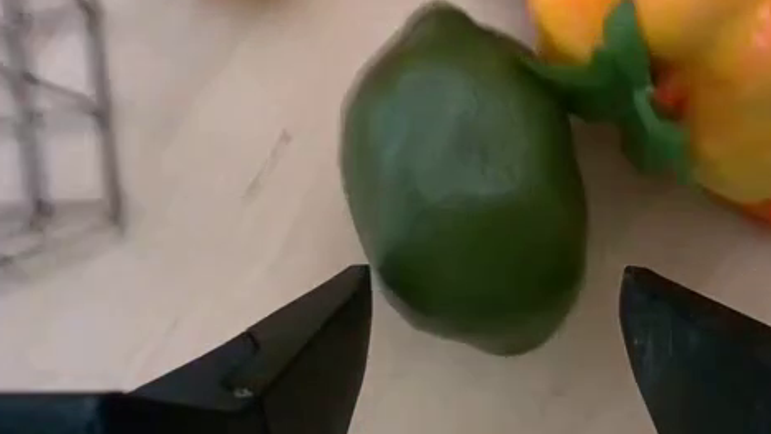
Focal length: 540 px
Q1. From the camera's view, which of the two is not the rightmost: the green avocado or the orange tomato at pixel (x=723, y=27)?
A1. the green avocado

Q2. Which side, right or left, should the arm veer to avoid clipping the orange tomato at pixel (x=723, y=27)?
A2. left

Q3. Scrolling through this picture from its lower end, which of the orange tomato at pixel (x=723, y=27) or the green avocado do you come across first?
A3. the green avocado

Q4. With a dark bar growing down from the image's top, would the green avocado stay uncovered longer than the orange tomato at pixel (x=723, y=27)?
A4. yes

